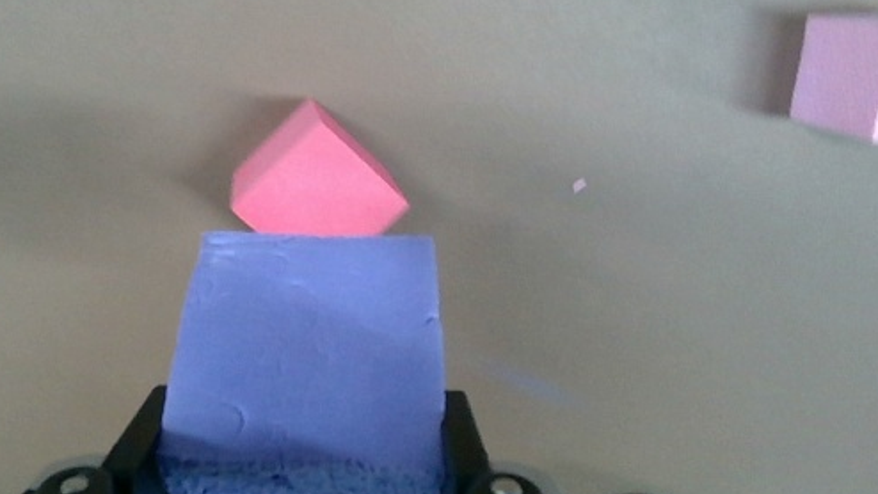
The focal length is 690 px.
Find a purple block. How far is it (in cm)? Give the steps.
Location: (854, 87)
Endpoints: (852, 135), (856, 16)
Apparent size = √((856 − 852)² + (135 − 16)²) = 119 px
Real size ≈ 6.3 cm
Distance = focal length × real size / apparent size = 690 × 6.3 / 119 = 36.5 cm
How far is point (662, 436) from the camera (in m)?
0.471
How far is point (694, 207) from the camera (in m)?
0.420
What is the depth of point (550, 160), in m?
0.397
